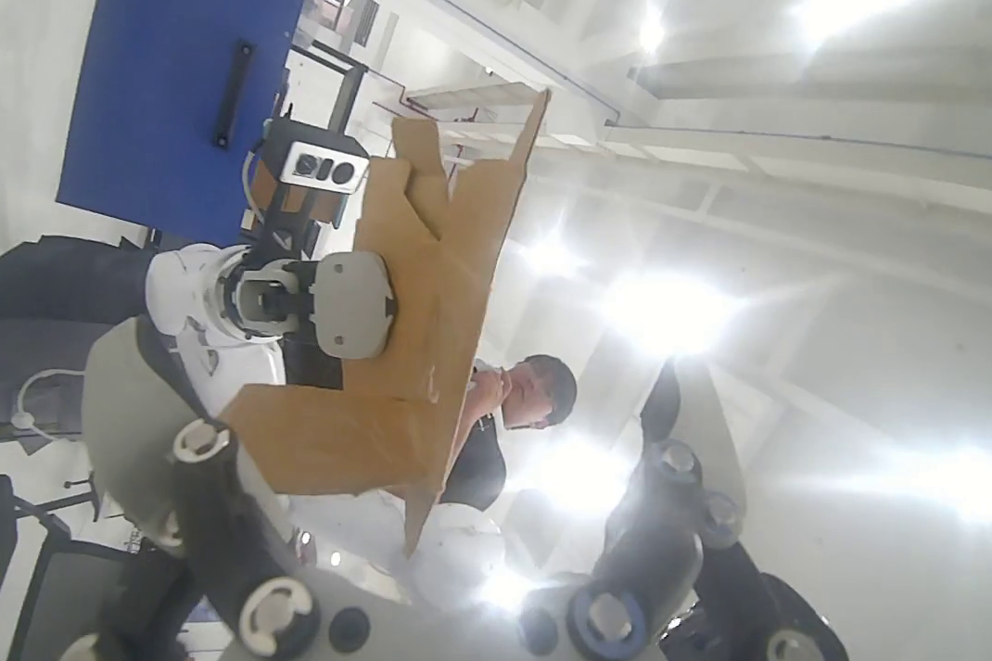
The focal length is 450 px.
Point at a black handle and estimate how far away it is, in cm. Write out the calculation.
Pixel: (241, 59)
Edge pixels: (218, 147), (247, 41)
Apparent size = √((247 − 218)² + (147 − 41)²) = 110 px
True size ≈ 13.8 cm
Depth = focal length × true size ÷ apparent size = 450 × 13.8 ÷ 110 = 56.5 cm
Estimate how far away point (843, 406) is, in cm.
413.5
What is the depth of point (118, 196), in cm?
56.7
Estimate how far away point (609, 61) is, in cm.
581.0
